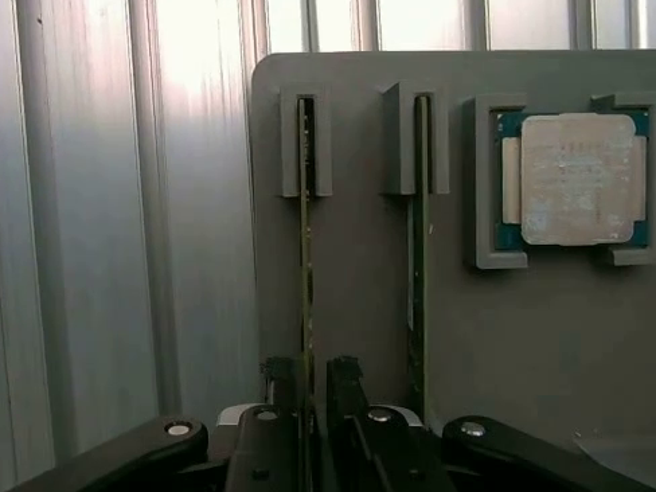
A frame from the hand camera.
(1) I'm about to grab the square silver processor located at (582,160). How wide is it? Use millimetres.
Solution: 43 mm
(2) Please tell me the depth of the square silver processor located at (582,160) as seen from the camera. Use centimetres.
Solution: 17.2 cm from the camera.
